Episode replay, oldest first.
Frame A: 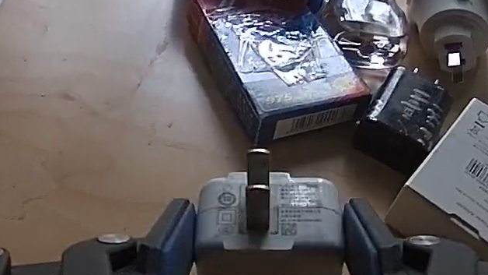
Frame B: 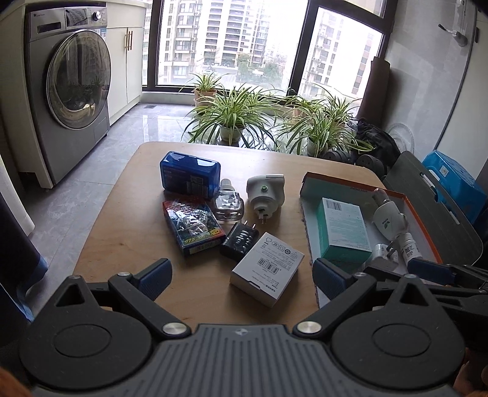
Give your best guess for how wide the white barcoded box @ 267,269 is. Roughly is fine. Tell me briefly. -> I'd say 6 cm.
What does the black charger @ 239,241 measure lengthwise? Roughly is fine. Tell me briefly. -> around 5 cm
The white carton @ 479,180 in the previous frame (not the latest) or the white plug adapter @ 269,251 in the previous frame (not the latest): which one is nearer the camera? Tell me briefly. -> Should be the white plug adapter.
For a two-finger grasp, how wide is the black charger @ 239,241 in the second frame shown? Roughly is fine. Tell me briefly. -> 3 cm, roughly.
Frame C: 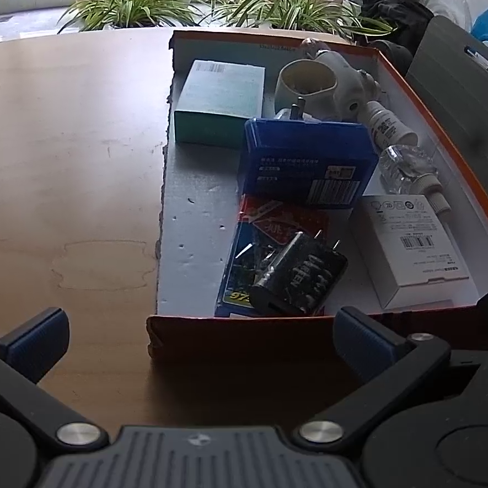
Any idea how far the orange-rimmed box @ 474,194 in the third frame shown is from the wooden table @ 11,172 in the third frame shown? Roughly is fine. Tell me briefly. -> Approximately 35 cm.
